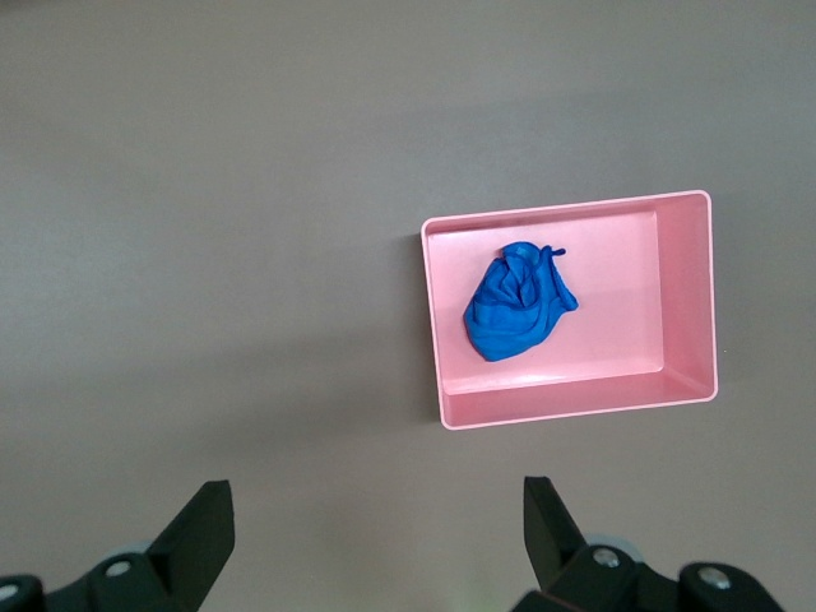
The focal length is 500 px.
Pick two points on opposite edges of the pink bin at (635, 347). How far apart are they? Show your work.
True span ≈ 32.9 cm
Edges: (432, 325), (712, 295)
Span in pixels = sqrt((712 - 432)^2 + (325 - 295)^2) = 282 px
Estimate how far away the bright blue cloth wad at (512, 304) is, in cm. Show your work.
True span ≈ 14.3 cm
Edges: (471, 344), (554, 264)
Span in pixels = sqrt((554 - 471)^2 + (344 - 264)^2) = 115 px
Distance = focal length * true span / span in pixels = 500 * 14.3 / 115 = 62.2 cm
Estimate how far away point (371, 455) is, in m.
0.666
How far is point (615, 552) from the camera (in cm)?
10.5
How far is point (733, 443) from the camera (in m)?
0.667
